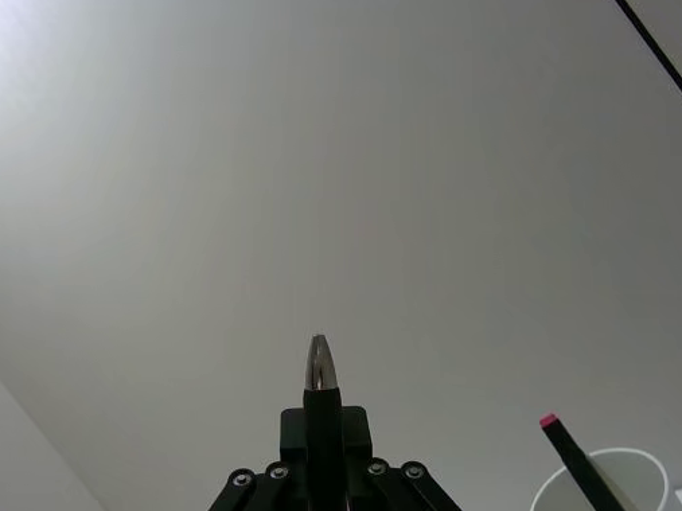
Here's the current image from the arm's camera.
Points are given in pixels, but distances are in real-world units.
The distance from pixel (390,182) to pixel (301,463) is 33 cm.
The distance from pixel (229,383) to pixel (608,291) is 41 cm.
The distance from pixel (556,145) to pixel (554,7) is 9 cm.
In camera coordinates, pixel (390,182) has a depth of 45 cm.
Looking through the camera, pixel (229,383) is about 62 cm away.
Pixel (556,145) is at a depth of 39 cm.
From the viewpoint, pixel (554,7) is farther than pixel (301,463) by approximately 21 cm.
By my estimate, pixel (608,291) is 41 cm from the camera.
